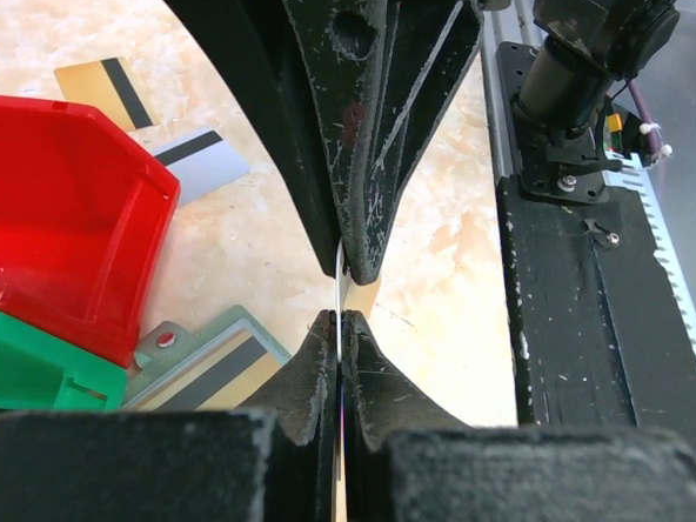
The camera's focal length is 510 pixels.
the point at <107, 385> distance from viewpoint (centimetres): 23
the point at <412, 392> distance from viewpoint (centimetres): 9
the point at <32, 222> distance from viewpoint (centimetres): 30
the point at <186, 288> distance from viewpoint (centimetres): 30
